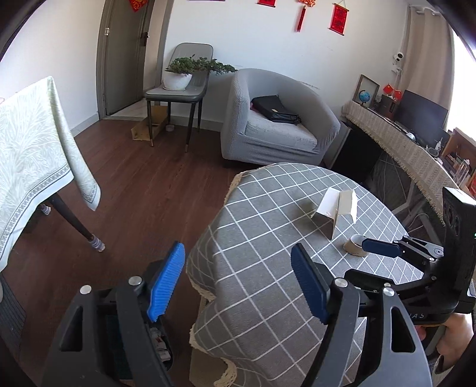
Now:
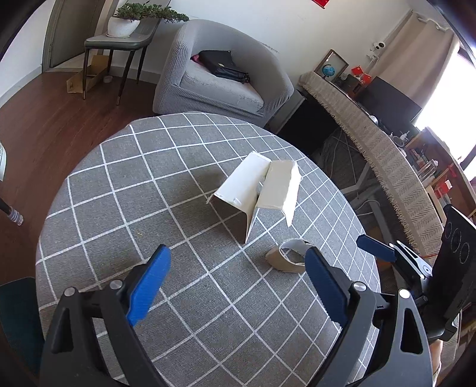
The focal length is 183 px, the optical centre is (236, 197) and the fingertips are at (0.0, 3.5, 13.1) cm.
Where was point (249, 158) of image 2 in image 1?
[328, 191]
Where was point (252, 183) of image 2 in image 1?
[333, 204]
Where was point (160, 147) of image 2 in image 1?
[275, 188]
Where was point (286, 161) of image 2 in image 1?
[348, 190]
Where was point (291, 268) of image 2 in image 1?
[358, 252]
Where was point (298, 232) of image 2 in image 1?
[359, 234]
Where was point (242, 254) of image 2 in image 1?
[331, 244]
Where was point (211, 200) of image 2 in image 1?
[313, 216]
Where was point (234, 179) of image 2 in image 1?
[324, 203]
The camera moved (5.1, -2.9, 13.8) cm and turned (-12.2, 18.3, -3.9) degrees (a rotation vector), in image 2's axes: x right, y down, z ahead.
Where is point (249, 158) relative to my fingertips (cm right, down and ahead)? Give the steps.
Same point in image 1: (328, 191)
Lens distortion: too large to triangulate
Depth ≈ 18.0 cm
Right of the camera = (x - centre x) · depth / focal length = (249 - 236) · 18.0 / 183 = 1.3 cm
Down from the camera = (y - centre y) · depth / focal length = (158 - 197) · 18.0 / 183 = -3.8 cm
From the fingertips = (right, down, depth) - fingertips = (1.3, -3.8, 18.0) - (0.0, 3.5, 13.1) = (1.3, -7.3, 4.9) cm
Is that point where the fingertips would close? no
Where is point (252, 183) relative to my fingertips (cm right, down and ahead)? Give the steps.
Same point in image 1: (333, 204)
Lens distortion: too large to triangulate
Depth ≈ 15.9 cm
Right of the camera = (x - centre x) · depth / focal length = (252 - 236) · 15.9 / 183 = 1.4 cm
Down from the camera = (y - centre y) · depth / focal length = (183 - 197) · 15.9 / 183 = -1.2 cm
From the fingertips = (right, down, depth) - fingertips = (1.4, -1.2, 15.9) - (0.0, 3.5, 13.1) = (1.4, -4.7, 2.8) cm
Is that point where the fingertips would close? no
